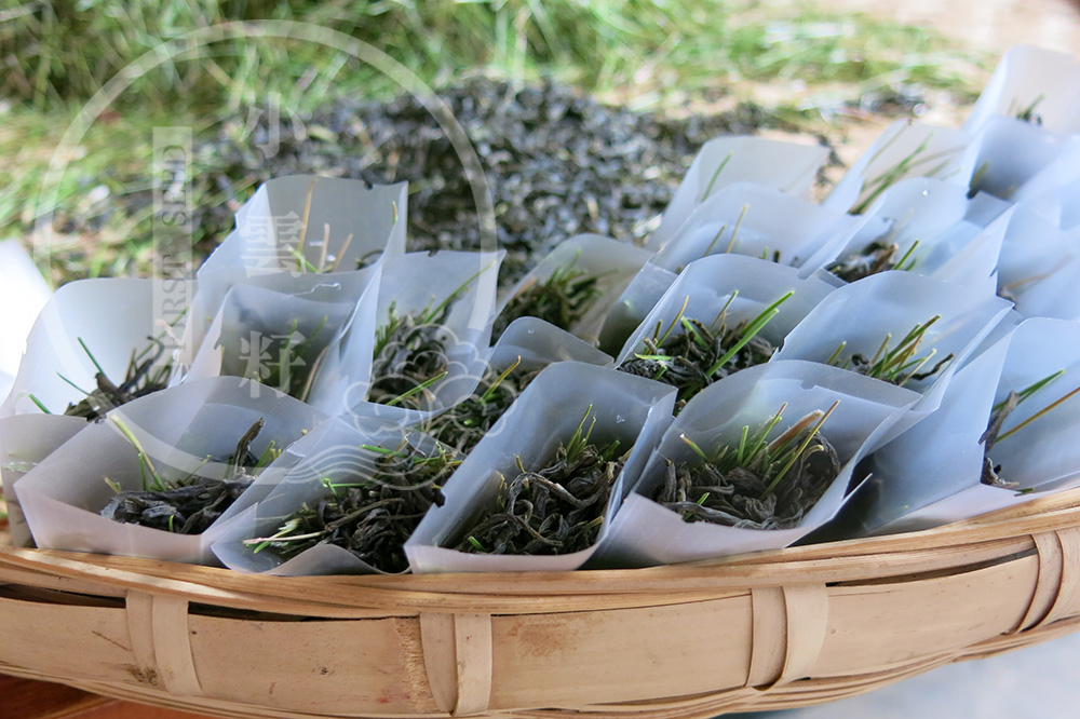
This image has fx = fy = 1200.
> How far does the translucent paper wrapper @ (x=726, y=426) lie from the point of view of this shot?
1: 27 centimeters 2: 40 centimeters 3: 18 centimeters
2
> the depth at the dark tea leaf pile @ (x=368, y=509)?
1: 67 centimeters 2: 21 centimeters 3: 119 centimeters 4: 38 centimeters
4
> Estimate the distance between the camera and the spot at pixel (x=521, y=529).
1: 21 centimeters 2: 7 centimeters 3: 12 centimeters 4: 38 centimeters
4
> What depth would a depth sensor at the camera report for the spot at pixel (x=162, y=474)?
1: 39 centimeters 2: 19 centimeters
1
